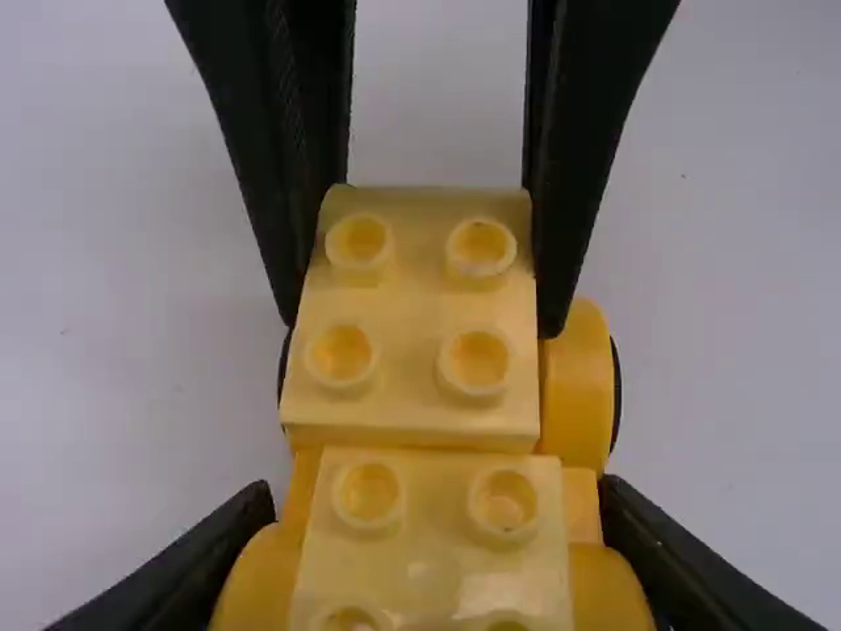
If a robot misplaced the curved yellow block near 609,598 onto the yellow wheeled block near 413,351's location, which direction in the image fixes it, left or right? right
If this photo were rotated a full 360 degrees, would the curved yellow block near 609,598 end up to the left or right of the yellow wheeled block near 413,351? right
If you cropped rows off the top of the photo one at a time, which of the yellow wheeled block near 413,351 or the curved yellow block near 609,598 would disappear first? the yellow wheeled block
